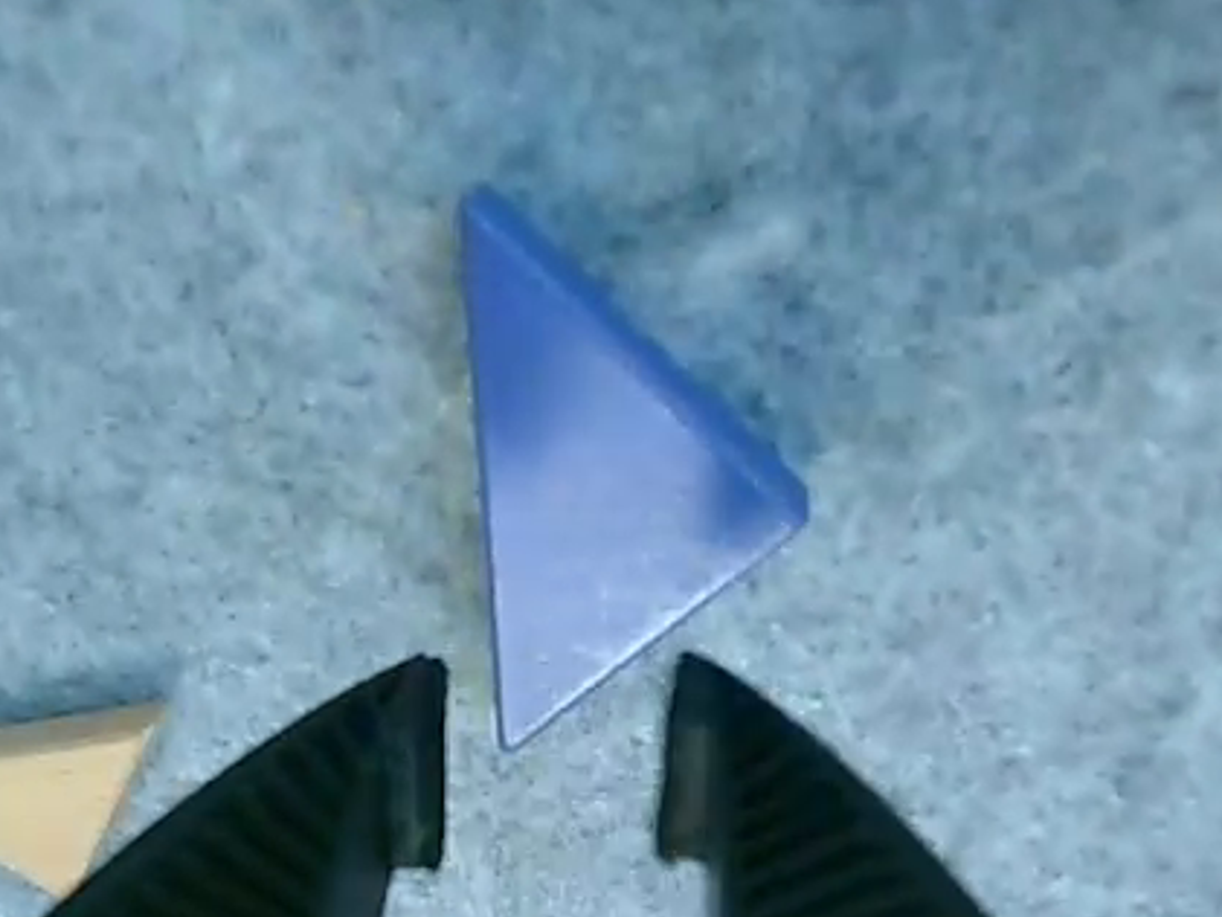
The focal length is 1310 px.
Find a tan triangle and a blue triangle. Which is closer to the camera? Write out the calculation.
Tan triangle: pixel (27, 790), depth ≈ 17.2 cm
Blue triangle: pixel (634, 497), depth ≈ 13.5 cm
Depths: 13.5 < 17.2
Closer to the camera: blue triangle
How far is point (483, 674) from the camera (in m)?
0.162
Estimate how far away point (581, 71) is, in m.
0.128
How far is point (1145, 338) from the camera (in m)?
0.130
